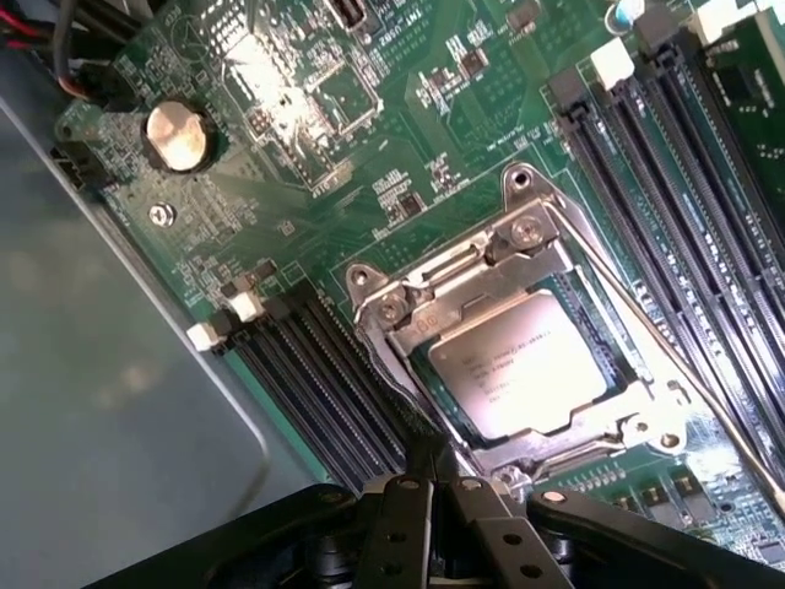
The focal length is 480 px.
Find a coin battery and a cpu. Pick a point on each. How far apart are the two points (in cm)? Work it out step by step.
Coin battery: pixel (177, 133), depth ≈ 14.4 cm
Cpu: pixel (528, 363), depth ≈ 14.3 cm
Difference across the image ≈ 12.6 cm
Depth difference = 14.4 − 14.3 = 0.1 cm
Distance = √(difference across the image² + depth difference²) = √(12.6² + 0.1²) = 12.6 cm
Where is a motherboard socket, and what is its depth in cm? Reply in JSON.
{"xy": [491, 276], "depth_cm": 13.7}
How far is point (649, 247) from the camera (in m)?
0.130
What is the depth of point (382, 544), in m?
0.081
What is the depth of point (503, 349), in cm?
14.3
